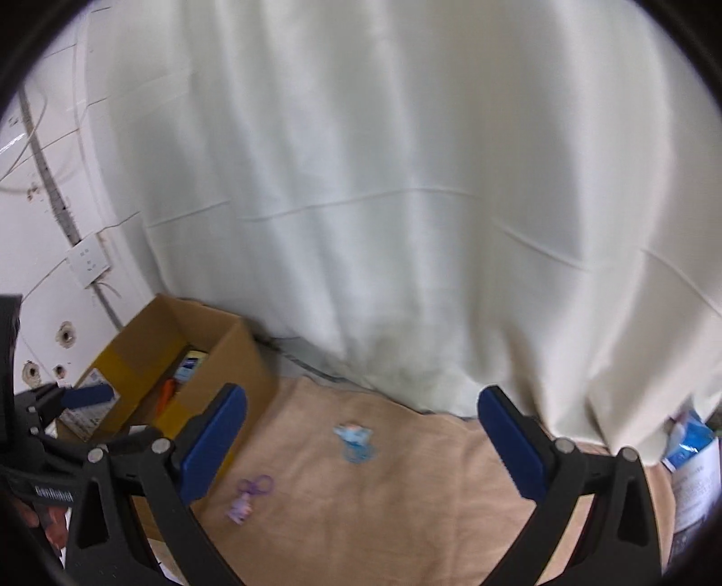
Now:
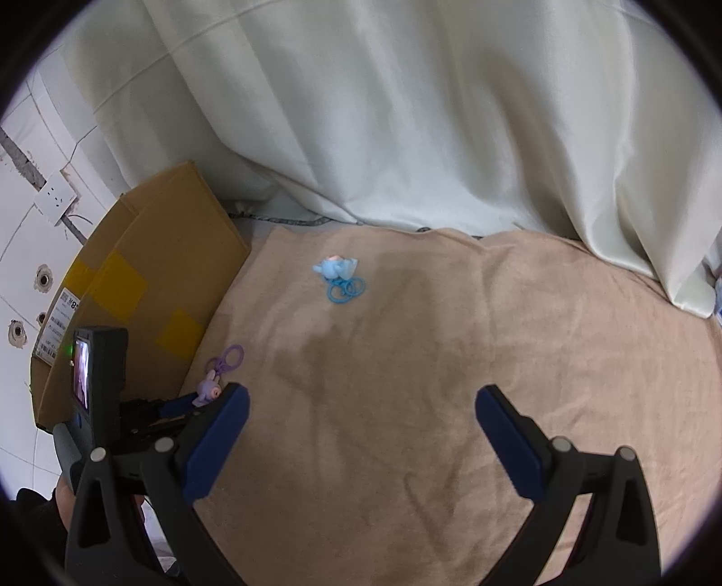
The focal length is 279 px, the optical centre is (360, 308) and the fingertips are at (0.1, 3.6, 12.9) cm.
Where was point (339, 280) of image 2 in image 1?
[355, 444]
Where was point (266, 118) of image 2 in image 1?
[312, 307]
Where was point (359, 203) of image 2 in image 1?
[377, 378]
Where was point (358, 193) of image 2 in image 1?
[377, 371]
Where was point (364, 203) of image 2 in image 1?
[380, 378]
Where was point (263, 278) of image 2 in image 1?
[290, 422]
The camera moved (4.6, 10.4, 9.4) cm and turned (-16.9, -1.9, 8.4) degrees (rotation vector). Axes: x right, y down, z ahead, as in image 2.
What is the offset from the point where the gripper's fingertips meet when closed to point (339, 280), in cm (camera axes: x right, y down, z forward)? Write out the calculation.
Same point in image 1: (355, 444)
Lens distortion: too large to triangulate
Estimated depth ≈ 29.5 cm
Right of the camera = (x - centre x) * depth / focal length = (339 - 360) * 29.5 / 279 = -2.2 cm
Down from the camera = (y - centre y) * depth / focal length = (280 - 308) * 29.5 / 279 = -3.0 cm
From the fingertips = (right, down, depth) - fingertips = (-2.2, -3.0, 29.5) - (0.1, 3.6, 12.9) = (-2.3, -6.6, 16.6) cm
Between the fingers? no
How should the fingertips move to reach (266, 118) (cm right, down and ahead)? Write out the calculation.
Same point in image 1: (312, 307)
Lens distortion: too large to triangulate
Estimated depth ≈ 22.5 cm
Right of the camera ≈ -9.7 cm
Down from the camera ≈ -19.5 cm
From the fingertips = (right, down, depth) - fingertips = (-9.7, -19.5, 22.5) - (0.1, 3.6, 12.9) = (-9.8, -23.1, 9.6) cm
Between the fingers? no
